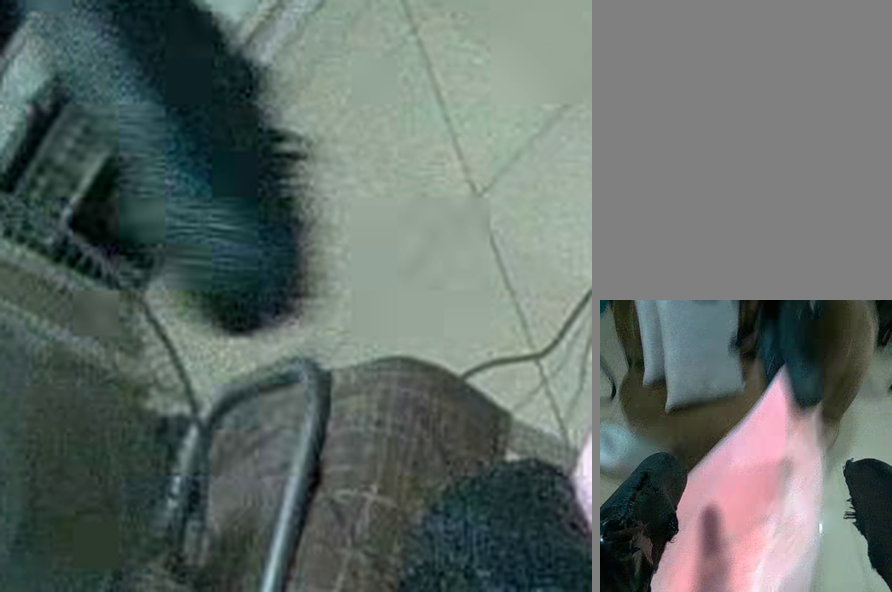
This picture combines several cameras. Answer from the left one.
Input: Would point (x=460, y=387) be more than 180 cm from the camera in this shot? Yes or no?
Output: no
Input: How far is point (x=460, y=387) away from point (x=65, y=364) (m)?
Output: The direct distance between point (x=460, y=387) and point (x=65, y=364) works out to 0.306 m.
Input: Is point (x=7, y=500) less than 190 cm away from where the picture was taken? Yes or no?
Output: yes
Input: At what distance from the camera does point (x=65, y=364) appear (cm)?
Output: Point (x=65, y=364) has a depth from the camera of 93.2 cm.
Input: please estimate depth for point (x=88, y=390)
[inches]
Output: Along the camera's viewing axis, point (x=88, y=390) is 36.9 in out.
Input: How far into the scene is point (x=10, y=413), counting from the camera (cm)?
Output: Point (x=10, y=413) has a depth from the camera of 88.2 cm.
